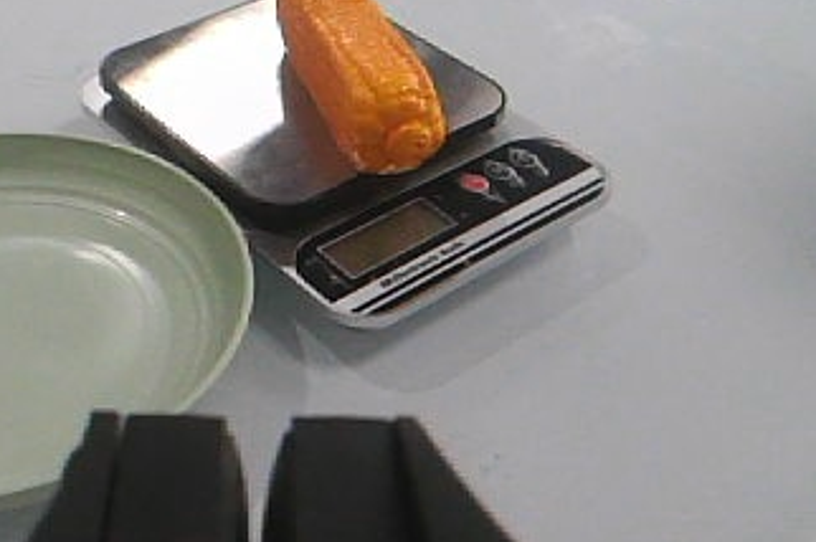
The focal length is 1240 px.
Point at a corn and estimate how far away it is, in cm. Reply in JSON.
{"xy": [371, 89], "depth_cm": 46.6}
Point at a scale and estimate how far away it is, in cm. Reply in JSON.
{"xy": [201, 92], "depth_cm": 53.3}
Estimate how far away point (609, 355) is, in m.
0.46
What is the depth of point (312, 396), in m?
0.44
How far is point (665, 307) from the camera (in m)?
0.48
